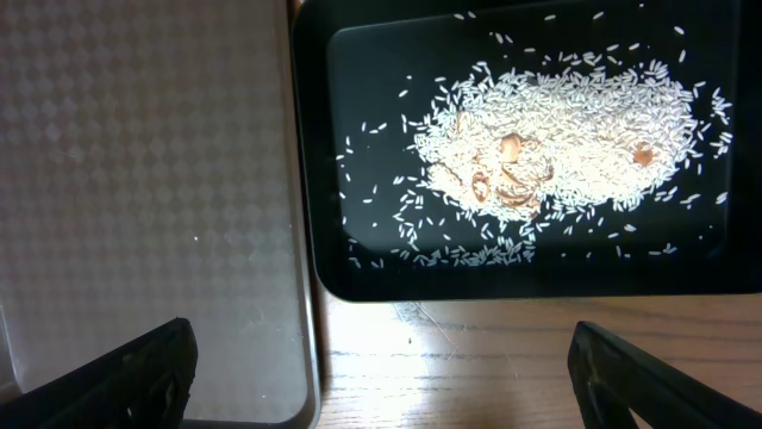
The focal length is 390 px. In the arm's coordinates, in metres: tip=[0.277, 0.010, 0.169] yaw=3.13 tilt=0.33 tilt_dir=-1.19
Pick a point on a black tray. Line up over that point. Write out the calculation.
Black tray: pixel (366, 42)
Going straight down, the gripper lands at: (412, 230)
Offset right in the picture ≈ -0.031 m
Offset up in the picture ≈ 0.127 m
Picture right, in the arm's axes = (cos(yaw), sin(yaw)) = (cos(3.13), sin(3.13)) = (-1.000, 0.012)
Picture up, in the arm's axes = (-sin(yaw), cos(yaw)) = (-0.012, -1.000)
Move = offset right * picture right + offset up * picture up = -0.031 * (-1.000, 0.012) + 0.127 * (-0.012, -1.000) = (0.029, -0.127) m
Target = tip + move = (0.277, 0.010) + (0.029, -0.127) = (0.306, -0.117) m
Length of the move = sqrt(0.029^2 + (-0.127)^2) = 0.130 m
Lined up already (within 0.02 m)? 0.130 >= 0.02, so no
